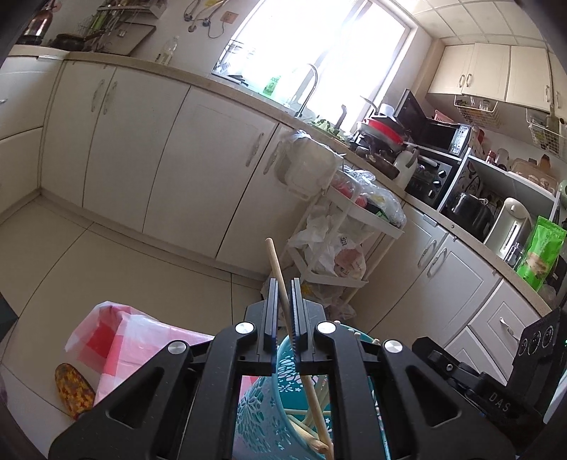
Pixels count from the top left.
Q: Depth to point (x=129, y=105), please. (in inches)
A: 23.0 in
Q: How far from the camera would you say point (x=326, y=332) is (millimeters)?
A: 77 mm
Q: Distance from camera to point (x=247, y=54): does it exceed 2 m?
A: No
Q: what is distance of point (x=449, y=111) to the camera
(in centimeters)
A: 109.8 cm
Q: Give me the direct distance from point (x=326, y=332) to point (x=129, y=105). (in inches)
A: 37.1 in
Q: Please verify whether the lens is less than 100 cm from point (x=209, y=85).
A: Yes
